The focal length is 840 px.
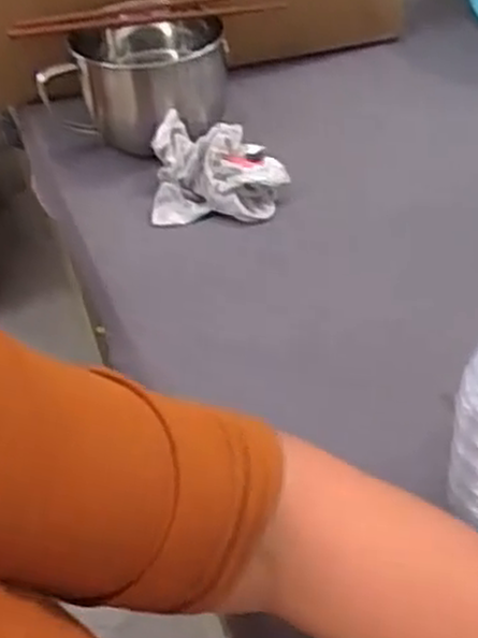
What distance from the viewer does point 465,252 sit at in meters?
0.855

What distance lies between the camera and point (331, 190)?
0.888 meters

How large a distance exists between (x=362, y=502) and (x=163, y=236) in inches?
22.06

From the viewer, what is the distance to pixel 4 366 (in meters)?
0.288

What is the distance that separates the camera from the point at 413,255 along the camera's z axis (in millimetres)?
870

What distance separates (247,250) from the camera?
0.883 m

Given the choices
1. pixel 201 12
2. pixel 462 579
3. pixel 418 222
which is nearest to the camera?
pixel 462 579

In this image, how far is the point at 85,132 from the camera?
82.9 cm

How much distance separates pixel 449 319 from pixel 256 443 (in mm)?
548

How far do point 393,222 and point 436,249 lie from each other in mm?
54

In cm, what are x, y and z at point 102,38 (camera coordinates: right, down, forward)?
(-12.5, -26.1, 81.8)

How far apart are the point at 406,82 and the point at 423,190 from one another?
0.127 metres

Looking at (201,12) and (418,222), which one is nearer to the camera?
(201,12)

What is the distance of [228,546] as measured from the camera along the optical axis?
34.7cm

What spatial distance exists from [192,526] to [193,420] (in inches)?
1.77

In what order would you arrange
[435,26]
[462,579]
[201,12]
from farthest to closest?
[435,26] > [201,12] > [462,579]

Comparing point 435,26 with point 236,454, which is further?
point 435,26

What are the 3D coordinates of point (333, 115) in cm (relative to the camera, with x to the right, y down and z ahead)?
(10.2, -21.6, 89.8)

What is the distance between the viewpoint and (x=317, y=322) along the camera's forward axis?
0.897m

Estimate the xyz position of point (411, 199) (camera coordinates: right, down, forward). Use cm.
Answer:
(18.4, -12.7, 87.9)

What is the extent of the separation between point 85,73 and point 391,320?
1.254 ft

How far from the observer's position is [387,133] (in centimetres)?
89.1
